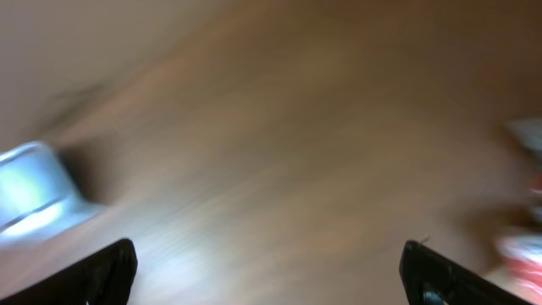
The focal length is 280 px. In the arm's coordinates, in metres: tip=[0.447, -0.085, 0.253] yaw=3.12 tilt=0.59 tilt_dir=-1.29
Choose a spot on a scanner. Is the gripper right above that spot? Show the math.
Scanner: at (34, 199)
Going straight down, the gripper lands at: (309, 205)
Error right in the image ≈ -0.355 m
Error up in the image ≈ 0.004 m
Image right, in the arm's axes = (cos(yaw), sin(yaw)) = (cos(3.12), sin(3.12)) = (-1.000, 0.022)
Image up, in the arm's axes = (-sin(yaw), cos(yaw)) = (-0.022, -1.000)
Move = error right · image right + error up · image up = -0.355 · (-1.000, 0.022) + 0.004 · (-0.022, -1.000) = (0.355, -0.012) m
Target = tip + move = (0.447, -0.085) + (0.355, -0.012) = (0.802, -0.097) m
Distance to move = √(0.355² + (-0.012)²) = 0.355 m
Lined up (within 0.02 m)? 0.355 ≥ 0.02, so no
